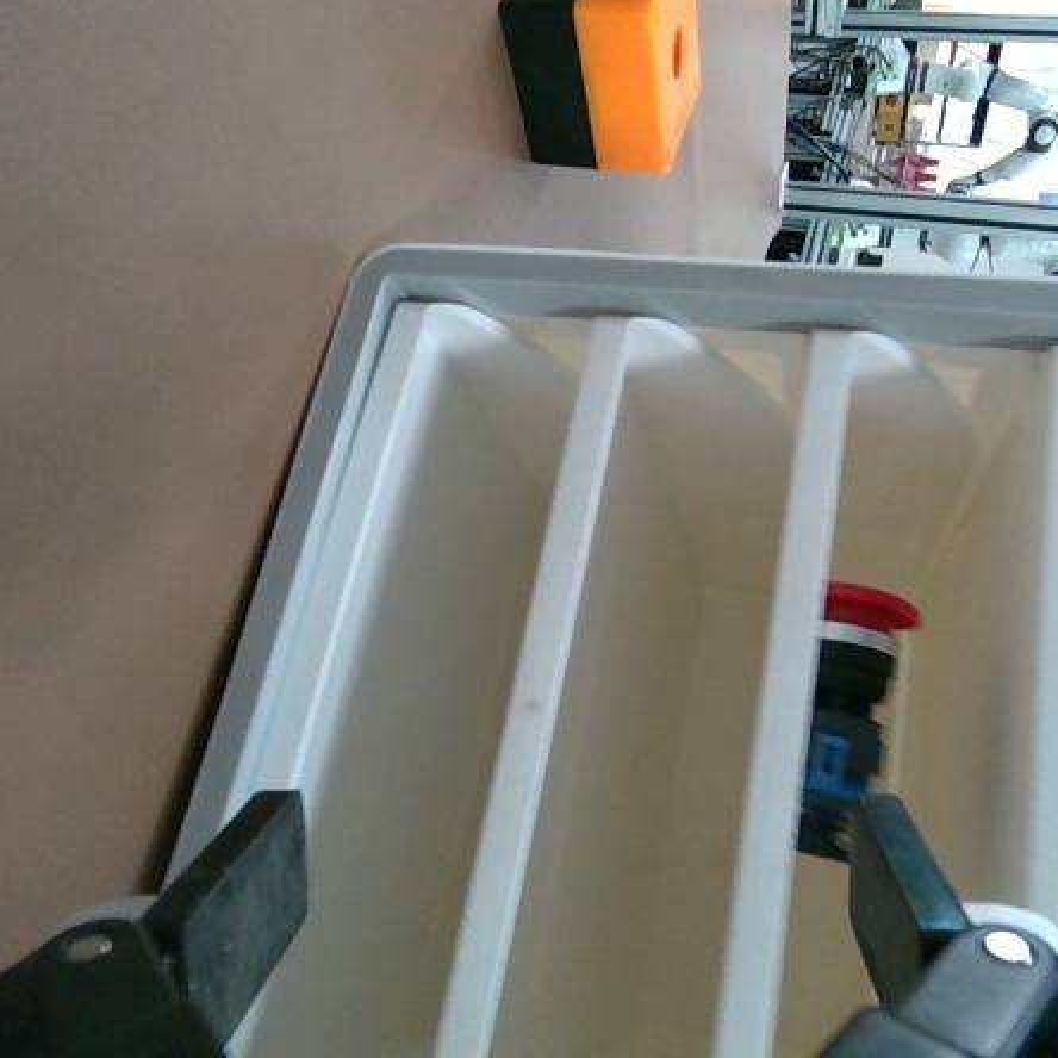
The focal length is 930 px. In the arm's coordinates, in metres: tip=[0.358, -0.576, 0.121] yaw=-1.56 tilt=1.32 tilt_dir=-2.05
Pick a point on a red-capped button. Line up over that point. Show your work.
Red-capped button: at (856, 682)
Spot straight below the gripper: (20, 712)
Error right in the picture ~ 0.104 m
Error up in the picture ~ -0.046 m (measured parallel to the ground, though from here the point appears above the landing spot)
Picture right, in the arm's axes = (cos(yaw), sin(yaw)) = (cos(-1.56), sin(-1.56)) = (0.011, -1.000)
Picture up, in the arm's axes = (-sin(yaw), cos(yaw)) = (1.000, 0.011)
Move = error right * picture right + error up * picture up = 0.104 * (0.011, -1.000) + (-0.046) * (1.000, 0.011) = (-0.045, -0.105) m
Goal = tip + move = (0.358, -0.576) + (-0.045, -0.105) = (0.313, -0.681) m
Length of the move = sqrt((-0.045)**2 + (-0.105)**2) = 0.114 m
Already lined up (within 0.02 m)? 0.114 >= 0.02, so no
